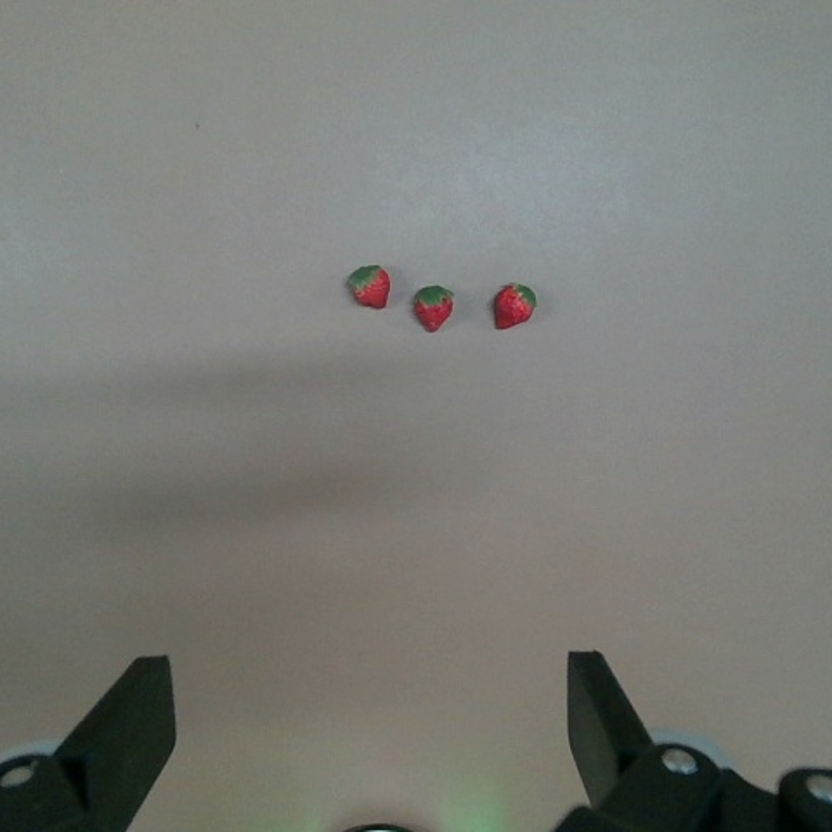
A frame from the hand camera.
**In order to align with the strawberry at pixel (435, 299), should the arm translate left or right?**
The strawberry at pixel (435, 299)? right.

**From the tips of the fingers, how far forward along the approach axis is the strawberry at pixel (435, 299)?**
Around 38.8 centimeters forward.

